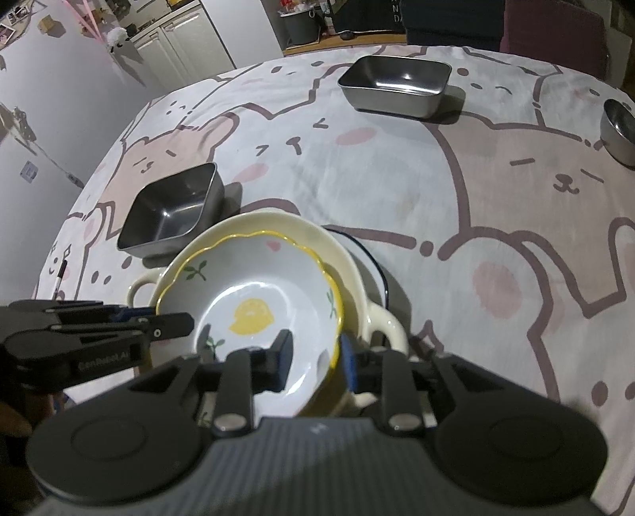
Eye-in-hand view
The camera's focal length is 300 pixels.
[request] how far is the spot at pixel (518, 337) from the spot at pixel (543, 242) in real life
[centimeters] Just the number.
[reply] 9.4
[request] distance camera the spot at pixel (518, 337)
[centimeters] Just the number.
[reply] 18.5
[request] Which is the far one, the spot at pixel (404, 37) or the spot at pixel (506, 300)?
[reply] spot at pixel (404, 37)
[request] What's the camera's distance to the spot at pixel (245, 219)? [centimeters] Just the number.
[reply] 20.4
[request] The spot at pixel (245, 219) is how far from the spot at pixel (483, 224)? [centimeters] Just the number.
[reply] 20.3
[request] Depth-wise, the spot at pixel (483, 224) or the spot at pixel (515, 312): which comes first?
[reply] spot at pixel (515, 312)
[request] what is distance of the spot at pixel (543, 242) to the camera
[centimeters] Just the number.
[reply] 20.9
